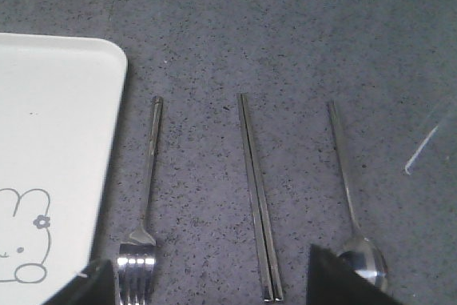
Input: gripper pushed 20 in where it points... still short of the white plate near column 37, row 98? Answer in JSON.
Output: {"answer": false}
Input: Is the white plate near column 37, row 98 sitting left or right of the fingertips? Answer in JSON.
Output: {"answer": "left"}
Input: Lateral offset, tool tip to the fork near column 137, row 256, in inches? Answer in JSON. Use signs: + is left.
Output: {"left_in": 2.0}
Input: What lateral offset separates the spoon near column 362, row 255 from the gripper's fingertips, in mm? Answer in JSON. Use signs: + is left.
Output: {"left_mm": -106}
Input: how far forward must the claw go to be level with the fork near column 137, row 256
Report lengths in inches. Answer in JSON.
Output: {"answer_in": 5.3}
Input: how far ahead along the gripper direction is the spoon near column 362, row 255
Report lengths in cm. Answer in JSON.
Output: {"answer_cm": 14.5}
